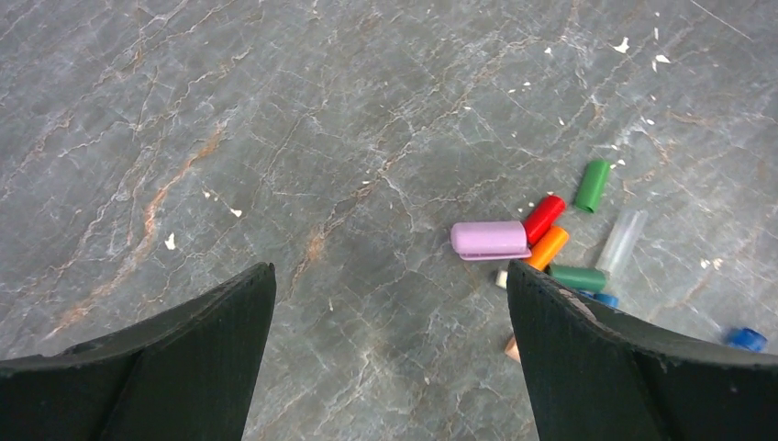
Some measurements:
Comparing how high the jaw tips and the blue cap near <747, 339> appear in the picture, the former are higher.
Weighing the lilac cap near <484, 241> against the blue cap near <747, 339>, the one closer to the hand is the lilac cap.
